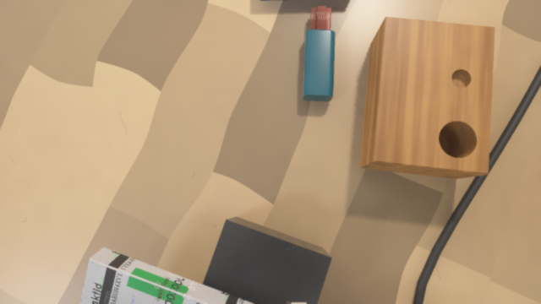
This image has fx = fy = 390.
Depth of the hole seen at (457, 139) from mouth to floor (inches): 1.2 in
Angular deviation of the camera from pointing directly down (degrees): 8°
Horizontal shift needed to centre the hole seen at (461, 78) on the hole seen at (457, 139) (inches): 1.2 in
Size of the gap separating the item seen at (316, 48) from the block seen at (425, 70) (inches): 0.8 in
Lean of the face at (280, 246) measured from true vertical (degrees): 90°
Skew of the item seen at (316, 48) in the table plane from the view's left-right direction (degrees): 87°
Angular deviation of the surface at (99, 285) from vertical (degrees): 69°
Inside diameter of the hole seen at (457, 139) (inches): 0.7 in
